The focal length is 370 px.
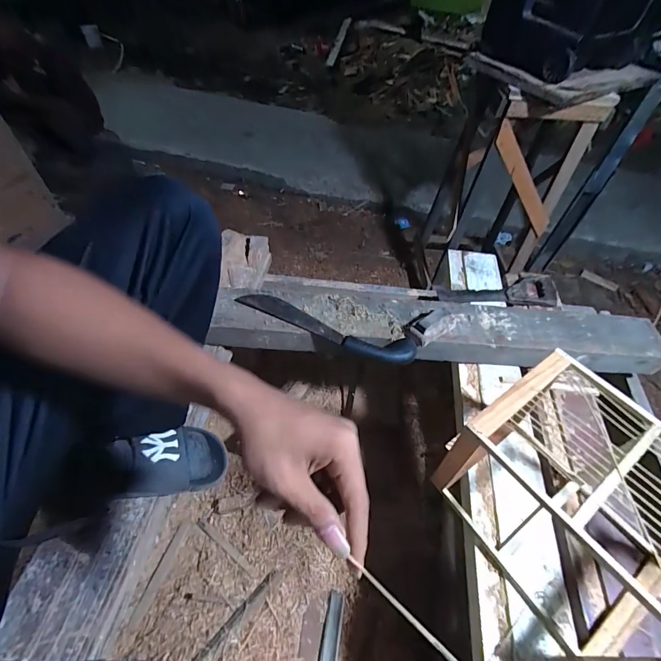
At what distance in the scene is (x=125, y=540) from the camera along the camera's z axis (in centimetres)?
54.9

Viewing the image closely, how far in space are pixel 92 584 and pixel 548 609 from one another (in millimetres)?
648

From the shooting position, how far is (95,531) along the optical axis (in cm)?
55.6

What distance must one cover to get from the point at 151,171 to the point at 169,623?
206.0 centimetres

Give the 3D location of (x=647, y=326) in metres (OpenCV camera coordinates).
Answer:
(0.724, -0.010, 0.848)

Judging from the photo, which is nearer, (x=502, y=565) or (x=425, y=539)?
(x=502, y=565)

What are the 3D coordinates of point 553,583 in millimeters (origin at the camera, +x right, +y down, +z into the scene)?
(336, 381, 560)

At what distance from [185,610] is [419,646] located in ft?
1.784

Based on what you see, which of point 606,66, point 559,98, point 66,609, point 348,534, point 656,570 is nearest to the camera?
point 348,534

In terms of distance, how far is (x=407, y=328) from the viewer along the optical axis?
0.744 m

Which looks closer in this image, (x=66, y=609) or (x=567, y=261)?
(x=66, y=609)

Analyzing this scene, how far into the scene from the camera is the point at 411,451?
1.090 metres

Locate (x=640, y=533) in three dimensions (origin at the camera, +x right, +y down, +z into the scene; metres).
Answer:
(0.496, 0.325, 0.594)

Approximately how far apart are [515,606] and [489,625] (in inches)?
1.90

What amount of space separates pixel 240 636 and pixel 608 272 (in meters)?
2.729

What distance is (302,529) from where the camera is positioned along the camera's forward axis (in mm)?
928

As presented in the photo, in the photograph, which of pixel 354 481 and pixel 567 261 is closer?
pixel 354 481

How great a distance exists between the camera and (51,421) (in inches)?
18.53

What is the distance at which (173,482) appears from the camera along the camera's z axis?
1.911 feet

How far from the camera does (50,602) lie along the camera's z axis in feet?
1.645

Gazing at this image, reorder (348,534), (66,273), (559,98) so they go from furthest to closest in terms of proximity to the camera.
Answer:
(559,98)
(66,273)
(348,534)

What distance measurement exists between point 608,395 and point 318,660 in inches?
30.22

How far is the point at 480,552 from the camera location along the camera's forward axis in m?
0.589
